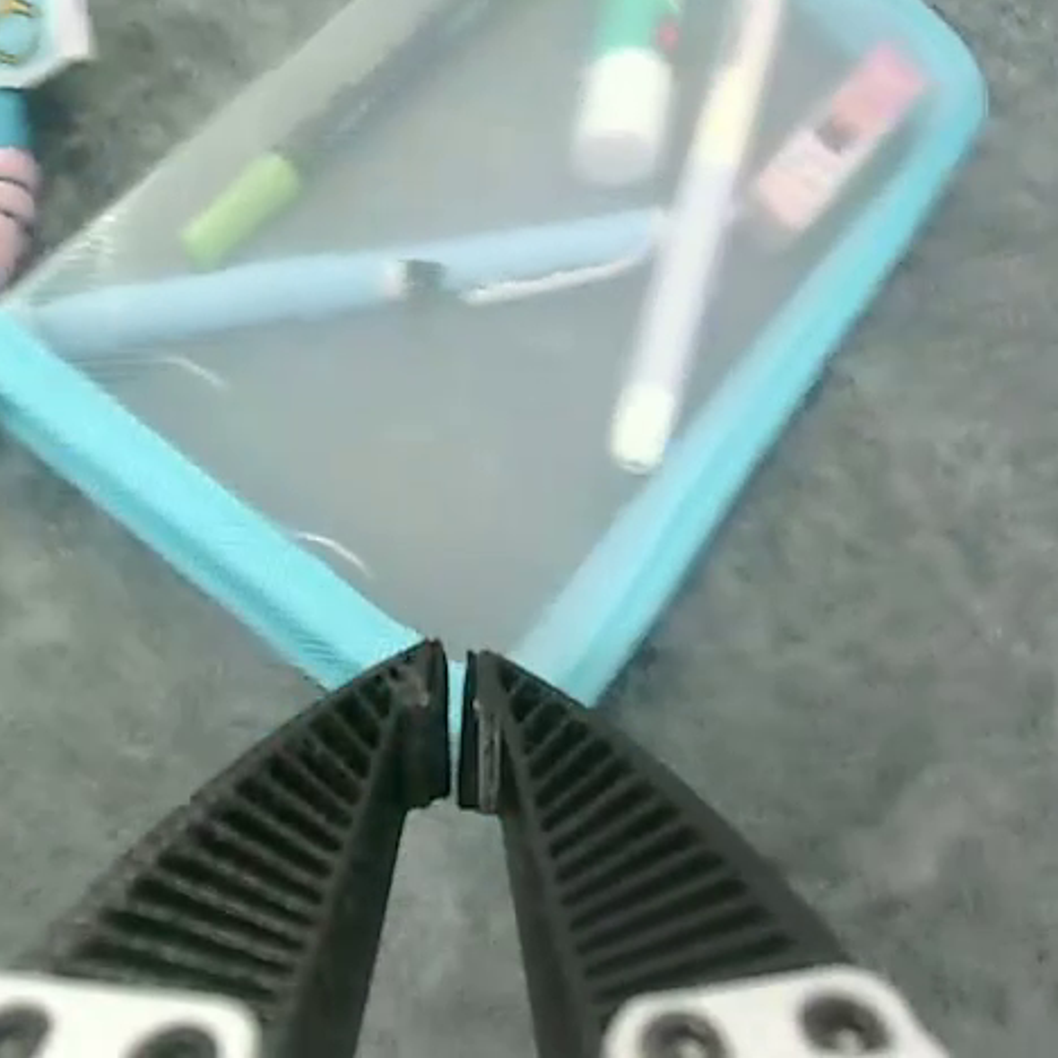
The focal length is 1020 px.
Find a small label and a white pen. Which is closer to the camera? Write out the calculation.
Small label: pixel (25, 23), depth ≈ 19.2 cm
White pen: pixel (647, 403), depth ≈ 22.2 cm
Comparison: 19.2 < 22.2
Answer: small label
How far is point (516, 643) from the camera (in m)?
0.198
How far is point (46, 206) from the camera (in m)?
0.201
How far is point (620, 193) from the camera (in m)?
0.236
